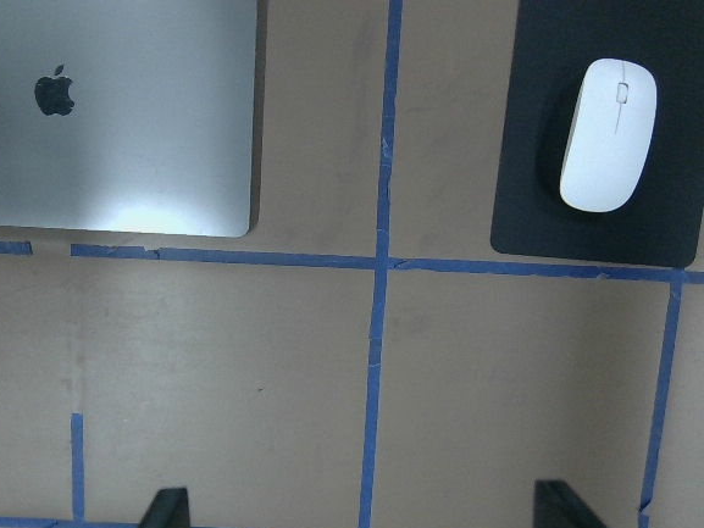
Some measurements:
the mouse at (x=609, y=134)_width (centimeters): 6.1
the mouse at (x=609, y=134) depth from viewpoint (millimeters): 415
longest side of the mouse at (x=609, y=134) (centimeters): 11.1
